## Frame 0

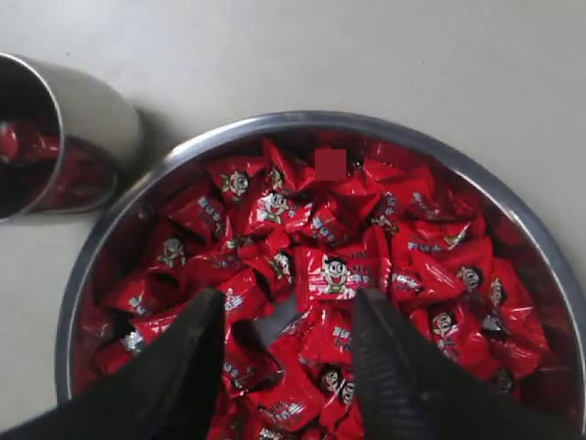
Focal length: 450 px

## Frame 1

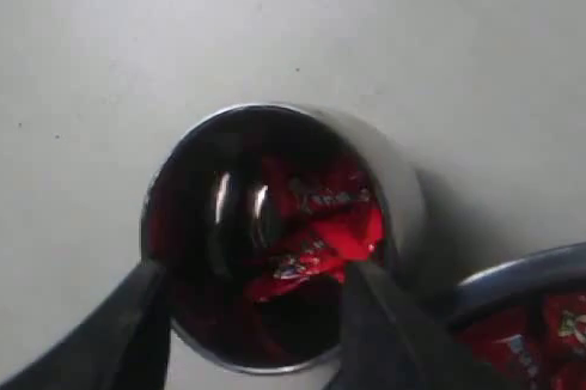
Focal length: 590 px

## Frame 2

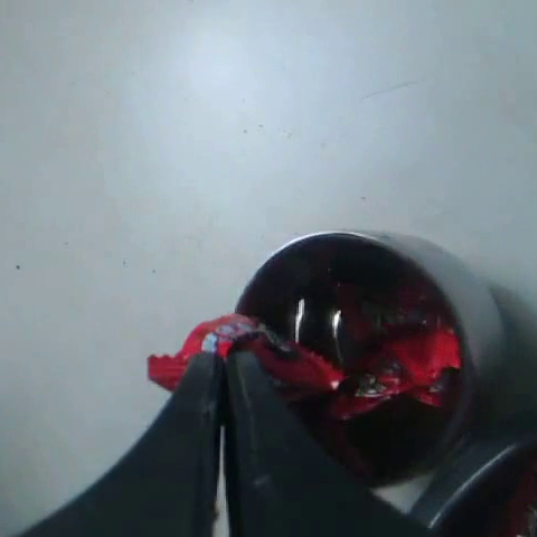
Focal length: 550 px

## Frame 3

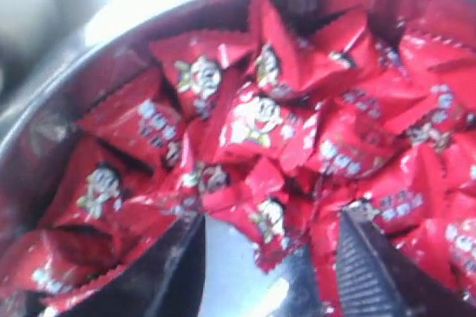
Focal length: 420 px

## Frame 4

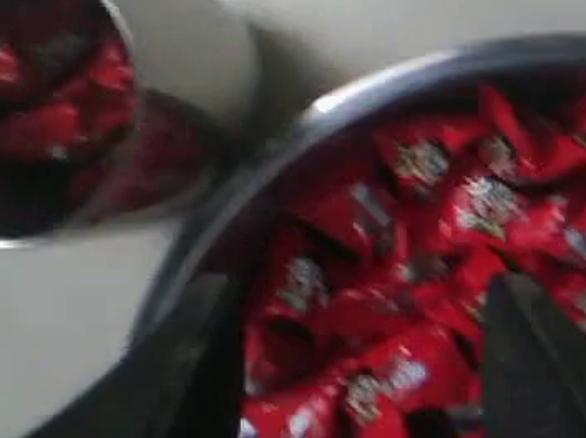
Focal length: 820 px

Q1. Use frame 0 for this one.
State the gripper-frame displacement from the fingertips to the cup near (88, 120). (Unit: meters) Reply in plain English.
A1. The end effector reaches the cup near (88, 120) with its fingertips after moving 0.078m left, 0.039m up and 0.077m forward.

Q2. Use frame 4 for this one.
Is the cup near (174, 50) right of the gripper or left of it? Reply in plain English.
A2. To bring the tool in line with the cup near (174, 50), nudge it left.

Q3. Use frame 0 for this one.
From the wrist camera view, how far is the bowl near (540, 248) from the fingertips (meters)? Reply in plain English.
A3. The bowl near (540, 248) is located 0.118m from the end effector's fingertips.

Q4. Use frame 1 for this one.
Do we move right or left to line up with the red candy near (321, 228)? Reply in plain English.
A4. Compared with the jaws, the red candy near (321, 228) is off to the right.

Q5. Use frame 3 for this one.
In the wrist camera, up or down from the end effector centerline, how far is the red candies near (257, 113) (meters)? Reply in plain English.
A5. For the arm to point straight at the red candies near (257, 113), its up/down shift in the gripper's own frame is 0.031m up.

